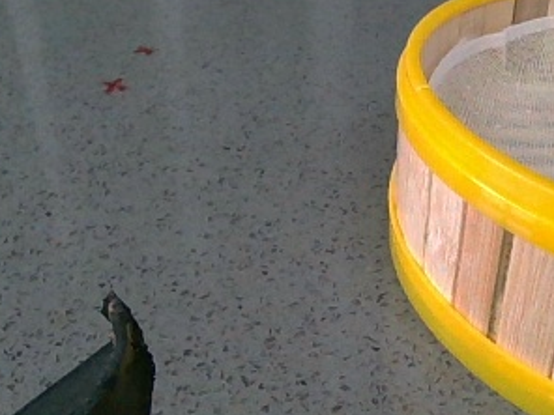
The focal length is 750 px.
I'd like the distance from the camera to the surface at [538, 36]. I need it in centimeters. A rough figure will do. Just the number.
31
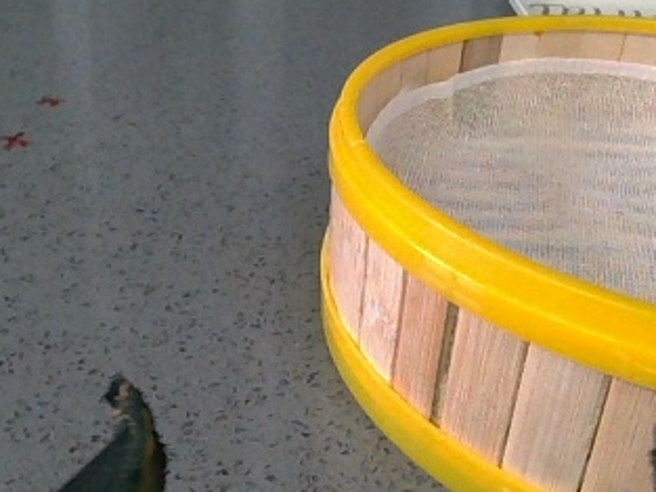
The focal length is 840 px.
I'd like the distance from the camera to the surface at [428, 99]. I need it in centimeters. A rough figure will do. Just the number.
31
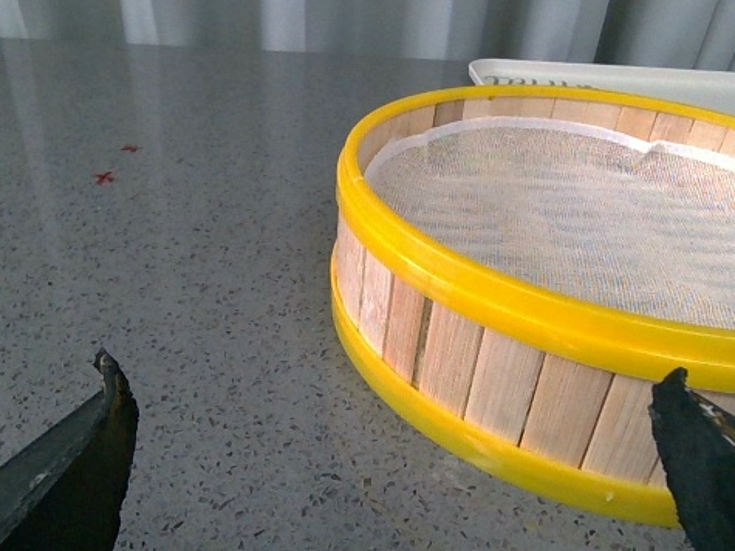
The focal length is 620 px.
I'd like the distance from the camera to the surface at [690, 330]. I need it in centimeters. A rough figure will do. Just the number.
16
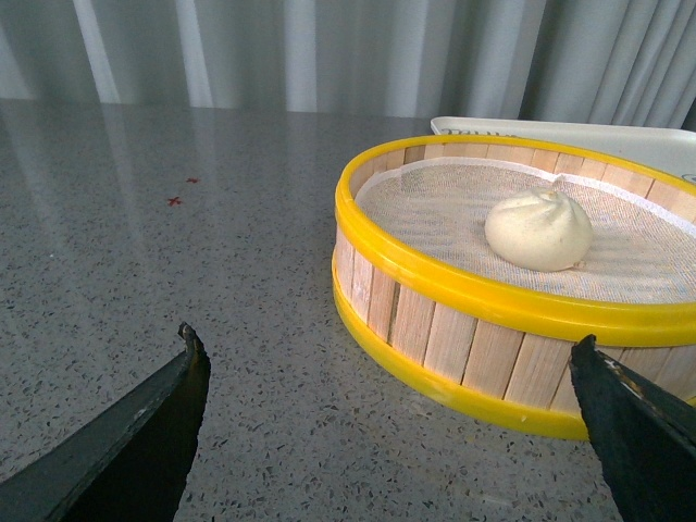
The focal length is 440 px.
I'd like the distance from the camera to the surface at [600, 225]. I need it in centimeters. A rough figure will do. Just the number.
30
